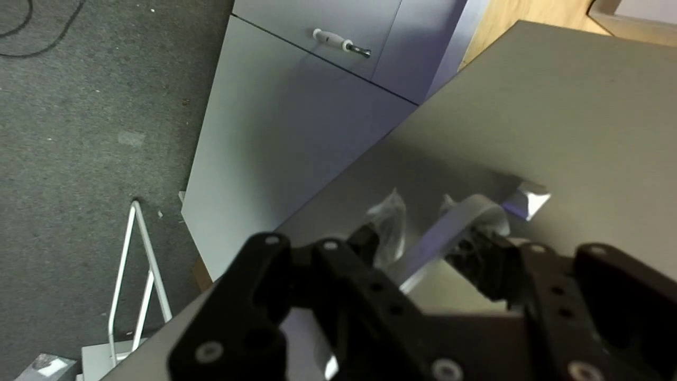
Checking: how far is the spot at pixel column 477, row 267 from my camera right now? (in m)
0.124
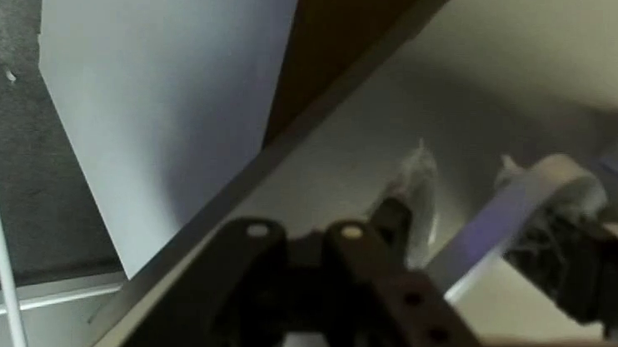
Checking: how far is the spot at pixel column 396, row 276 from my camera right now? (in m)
0.104
